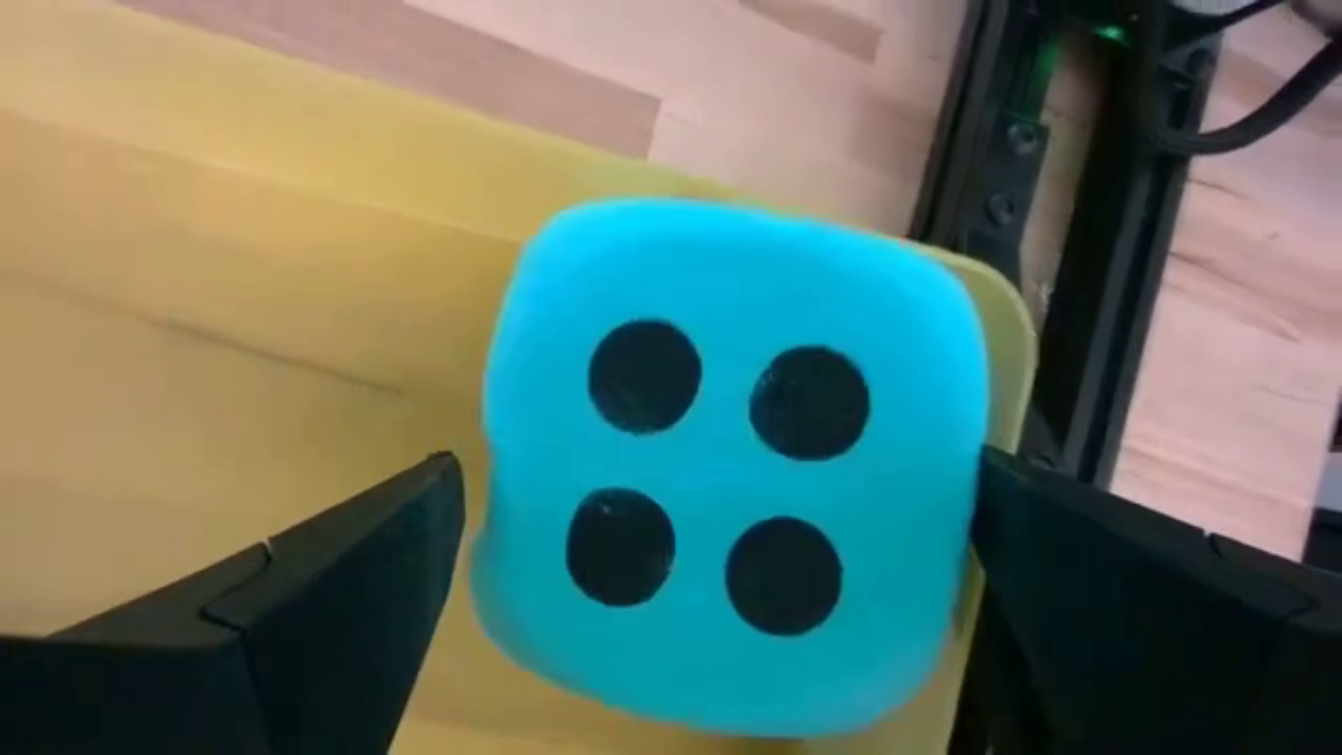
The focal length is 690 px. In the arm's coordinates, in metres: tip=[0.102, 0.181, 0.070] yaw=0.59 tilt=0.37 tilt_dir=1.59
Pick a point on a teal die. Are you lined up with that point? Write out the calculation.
Teal die: at (730, 466)
Going straight down, the gripper lands at: (735, 489)
Error right in the image ≈ -0.001 m
Error up in the image ≈ 0.004 m
Image right, in the arm's axes = (cos(yaw), sin(yaw)) = (cos(0.59), sin(0.59)) = (0.831, 0.556)
Image up, in the arm's axes = (-sin(yaw), cos(yaw)) = (-0.556, 0.831)
Move = error right × image right + error up × image up = -0.001 × (0.831, 0.556) + 0.004 × (-0.556, 0.831) = (-0.003, 0.003) m
Target = tip + move = (0.102, 0.181) + (-0.003, 0.003) = (0.099, 0.184) m
Length of the move = √((-0.003)² + 0.003²) = 0.004 m
Lined up (within 0.02 m)? 0.004 < 0.02, so yes
